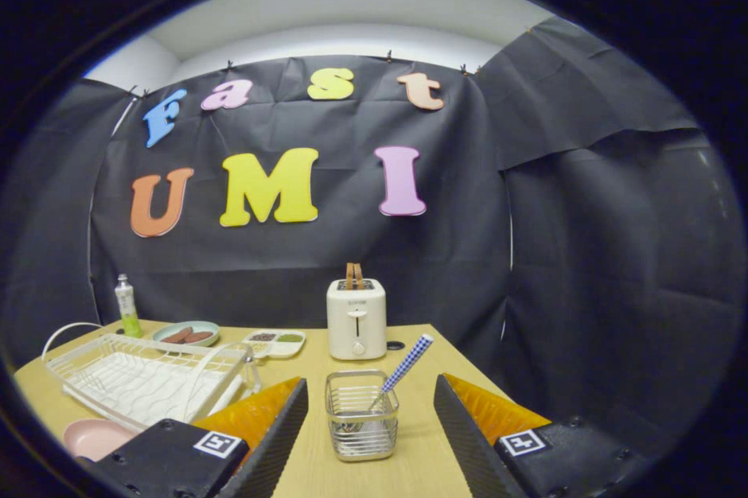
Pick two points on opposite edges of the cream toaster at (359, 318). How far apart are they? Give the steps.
Physical size ≈ 11.9 cm
Endpoints: (327, 320), (385, 318)
Size in pixels = sqrt((385 - 327)^2 + (320 - 318)^2) = 58 px
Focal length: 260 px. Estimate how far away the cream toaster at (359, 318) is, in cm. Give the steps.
Distance = focal length * physical size / size in pixels = 260 * 11.9 / 58 = 53.3 cm
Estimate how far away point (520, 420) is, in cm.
8.1
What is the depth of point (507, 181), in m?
0.85
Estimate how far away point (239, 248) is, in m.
0.78
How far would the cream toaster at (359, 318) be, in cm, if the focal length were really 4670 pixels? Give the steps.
Distance = focal length * physical size / size in pixels = 4670 * 11.9 / 58 = 958.2 cm
